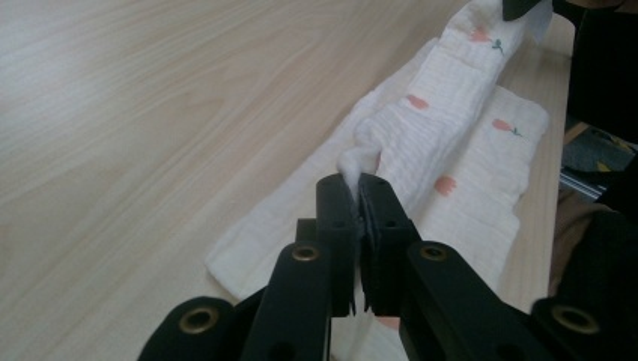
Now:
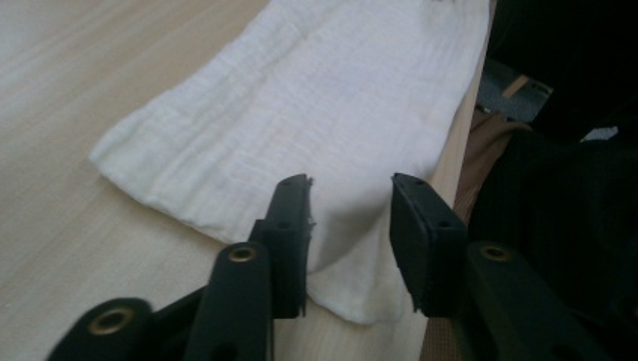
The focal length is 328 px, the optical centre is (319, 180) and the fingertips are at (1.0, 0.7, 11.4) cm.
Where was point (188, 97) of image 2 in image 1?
[281, 200]
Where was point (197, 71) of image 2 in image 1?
[290, 176]
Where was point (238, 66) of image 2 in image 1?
[325, 168]
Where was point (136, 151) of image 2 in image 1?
[236, 251]
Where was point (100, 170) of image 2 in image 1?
[209, 270]
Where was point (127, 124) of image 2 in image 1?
[233, 229]
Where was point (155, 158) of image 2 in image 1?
[250, 257]
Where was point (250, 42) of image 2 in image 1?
[336, 145]
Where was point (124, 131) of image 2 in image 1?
[230, 236]
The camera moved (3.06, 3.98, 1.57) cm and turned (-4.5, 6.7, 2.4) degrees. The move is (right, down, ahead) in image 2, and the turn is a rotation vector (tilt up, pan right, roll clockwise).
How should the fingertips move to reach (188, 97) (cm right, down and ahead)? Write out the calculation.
Match in image 1: (281, 200)
Lens distortion: small
With the camera's turn undone = (281, 200) rotated by (4.5, -6.7, -2.4) degrees = (242, 177)
Disparity in y = 177 - 97 = 80 px
Pixels from centre = 177 - 180 = -3 px
Depth = (focal length * move down - pixels from centre * move ahead) / disparity = (328 * 3.98 - (-3) * 1.57) / 80 = (1305.44 - (-4.71)) / 80 = 1310.15 / 80 = 16.4 cm
Right of the camera = (x - centre x) * depth / focal length = (188 - 319) * 16.4 / 328 = -6.5 cm
Down from the camera = (y - centre y) * depth / focal length = (97 - 180) * 16.4 / 328 = -4.1 cm
From the fingertips = (right, down, depth) - fingertips = (-6.5, -4.1, 16.4) - (1.0, 0.7, 11.4) = (-7.5, -4.8, 5.0) cm
Between the fingers? no
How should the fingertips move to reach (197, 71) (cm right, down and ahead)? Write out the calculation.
Match in image 1: (290, 176)
Lens distortion: small
With the camera's turn undone = (290, 176) rotated by (4.5, -6.7, -2.4) degrees = (250, 152)
Disparity in y = 152 - 71 = 81 px
Pixels from centre = 152 - 180 = -28 px
Depth = (focal length * move down - pixels from centre * move ahead) / disparity = (328 * 3.98 - (-28) * 1.57) / 81 = (1305.44 - (-43.96)) / 81 = 1349.4 / 81 = 16.7 cm
Right of the camera = (x - centre x) * depth / focal length = (197 - 319) * 16.7 / 328 = -6.2 cm
Down from the camera = (y - centre y) * depth / focal length = (71 - 180) * 16.7 / 328 = -5.5 cm
From the fingertips = (right, down, depth) - fingertips = (-6.2, -5.5, 16.7) - (1.0, 0.7, 11.4) = (-7.2, -6.2, 5.3) cm
Between the fingers? no
